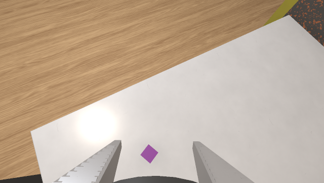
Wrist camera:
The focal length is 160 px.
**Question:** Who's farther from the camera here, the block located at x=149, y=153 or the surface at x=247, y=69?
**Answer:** surface at x=247, y=69

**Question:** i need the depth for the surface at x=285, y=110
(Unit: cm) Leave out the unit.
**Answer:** 42.6

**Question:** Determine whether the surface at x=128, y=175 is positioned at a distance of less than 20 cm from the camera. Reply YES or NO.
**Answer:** NO

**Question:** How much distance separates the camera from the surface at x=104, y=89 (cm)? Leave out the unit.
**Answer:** 108.8

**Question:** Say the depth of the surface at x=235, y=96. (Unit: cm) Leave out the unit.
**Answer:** 43.2

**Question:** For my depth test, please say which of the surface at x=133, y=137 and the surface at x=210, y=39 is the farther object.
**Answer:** surface at x=210, y=39

